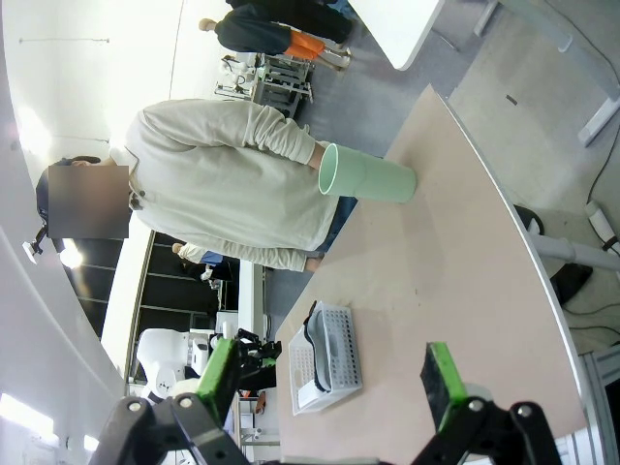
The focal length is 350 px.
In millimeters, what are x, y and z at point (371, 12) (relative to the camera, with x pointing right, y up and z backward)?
(179, 668, -858)

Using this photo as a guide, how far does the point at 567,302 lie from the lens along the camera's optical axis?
3.362 feet

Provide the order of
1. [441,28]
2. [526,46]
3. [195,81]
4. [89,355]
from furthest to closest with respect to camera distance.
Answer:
[195,81] > [89,355] > [441,28] > [526,46]

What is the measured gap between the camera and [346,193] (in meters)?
0.58

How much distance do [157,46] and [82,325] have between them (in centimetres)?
402.9

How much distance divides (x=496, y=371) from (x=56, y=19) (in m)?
5.61

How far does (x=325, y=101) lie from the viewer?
4148mm

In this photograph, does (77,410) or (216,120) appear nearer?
(216,120)

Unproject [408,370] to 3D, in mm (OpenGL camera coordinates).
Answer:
(165, -217, -545)

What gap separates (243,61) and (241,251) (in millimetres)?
5112

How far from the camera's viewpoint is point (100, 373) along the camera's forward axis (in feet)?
11.29

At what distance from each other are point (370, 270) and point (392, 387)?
246mm

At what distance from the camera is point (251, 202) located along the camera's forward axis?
92.1 cm

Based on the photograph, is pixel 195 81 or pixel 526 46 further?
pixel 195 81

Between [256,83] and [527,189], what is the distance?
4165 mm

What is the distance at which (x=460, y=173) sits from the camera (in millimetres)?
486

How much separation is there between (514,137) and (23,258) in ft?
10.32

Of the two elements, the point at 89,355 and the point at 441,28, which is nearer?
the point at 441,28

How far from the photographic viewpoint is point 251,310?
2.30 m

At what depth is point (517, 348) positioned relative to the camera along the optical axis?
34.8 cm

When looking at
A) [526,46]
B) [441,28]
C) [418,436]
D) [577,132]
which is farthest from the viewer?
[441,28]

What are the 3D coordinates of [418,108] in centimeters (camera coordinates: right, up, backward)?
(20.6, 25.2, -60.8)

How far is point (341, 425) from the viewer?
0.74m
